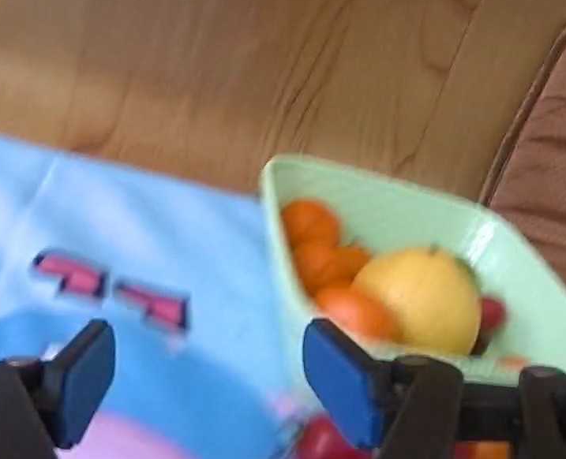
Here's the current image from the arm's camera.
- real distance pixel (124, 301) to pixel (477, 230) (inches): 8.9
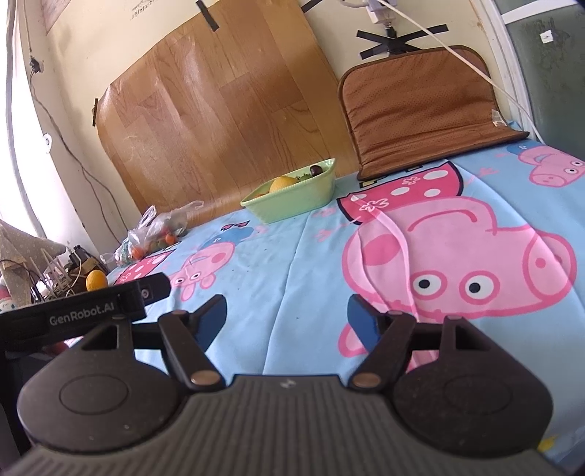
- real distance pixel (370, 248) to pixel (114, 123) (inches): 33.7
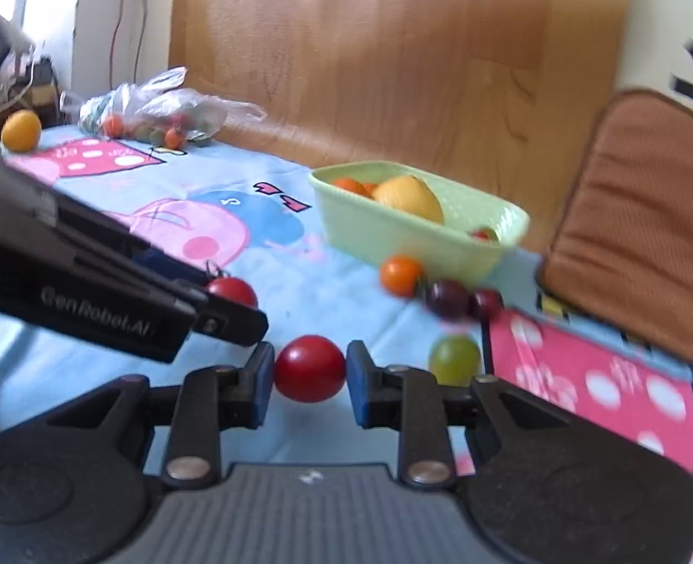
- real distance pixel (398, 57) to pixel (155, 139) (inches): 14.0
